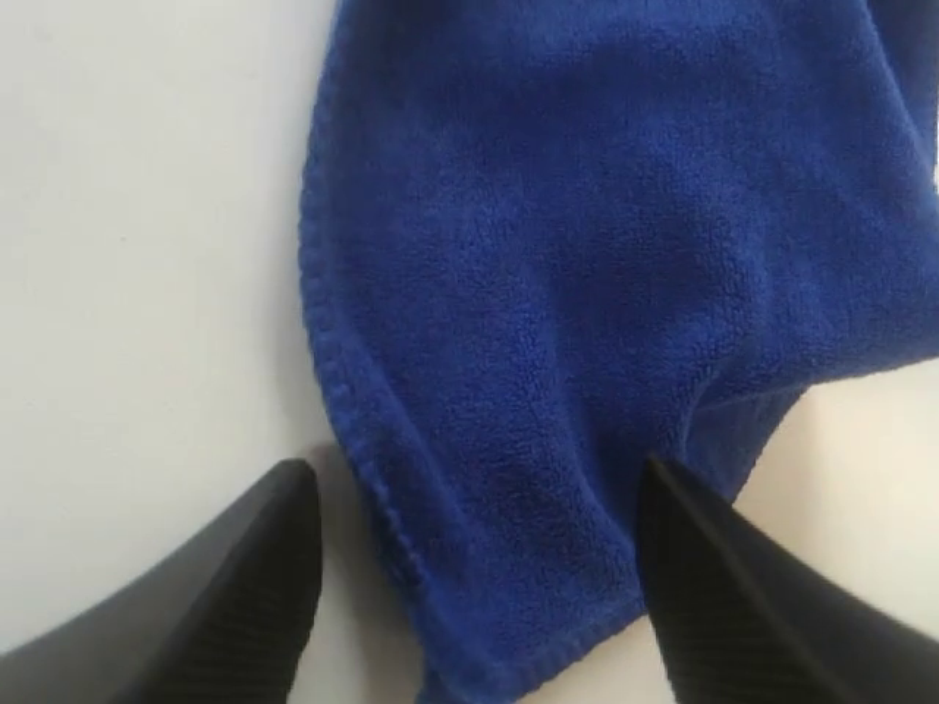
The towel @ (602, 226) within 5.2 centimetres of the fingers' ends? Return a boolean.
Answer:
False
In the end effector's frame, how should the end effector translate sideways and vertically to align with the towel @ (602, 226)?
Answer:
Right 2.7 centimetres and up 3.7 centimetres
